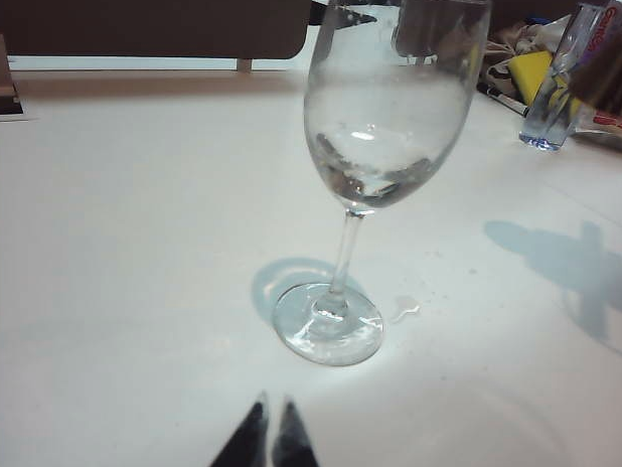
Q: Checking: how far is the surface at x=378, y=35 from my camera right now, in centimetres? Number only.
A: 18.3
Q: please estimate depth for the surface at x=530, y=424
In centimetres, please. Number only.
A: 26.1
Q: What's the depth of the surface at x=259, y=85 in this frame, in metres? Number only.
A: 0.687
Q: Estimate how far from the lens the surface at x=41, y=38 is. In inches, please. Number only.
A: 21.6
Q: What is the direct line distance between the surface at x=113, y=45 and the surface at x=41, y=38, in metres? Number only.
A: 0.081
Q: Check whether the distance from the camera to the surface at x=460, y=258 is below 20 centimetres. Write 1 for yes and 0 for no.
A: 0
